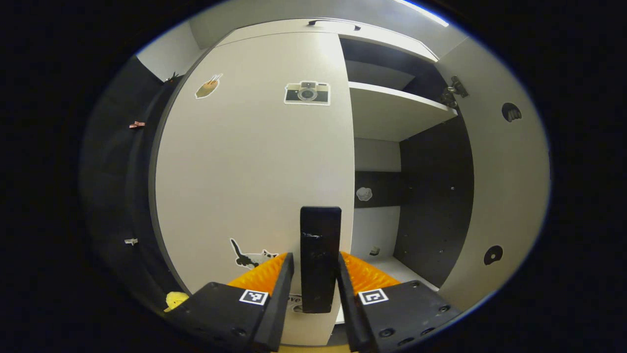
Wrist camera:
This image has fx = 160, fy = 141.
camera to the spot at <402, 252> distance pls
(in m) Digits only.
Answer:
0.393
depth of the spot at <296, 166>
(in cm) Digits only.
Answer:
15.0
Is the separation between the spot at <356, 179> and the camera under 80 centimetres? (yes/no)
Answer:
yes
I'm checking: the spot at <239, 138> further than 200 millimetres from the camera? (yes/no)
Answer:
no
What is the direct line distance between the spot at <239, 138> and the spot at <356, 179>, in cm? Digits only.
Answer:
36.4
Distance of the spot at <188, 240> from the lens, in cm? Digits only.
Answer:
13.5
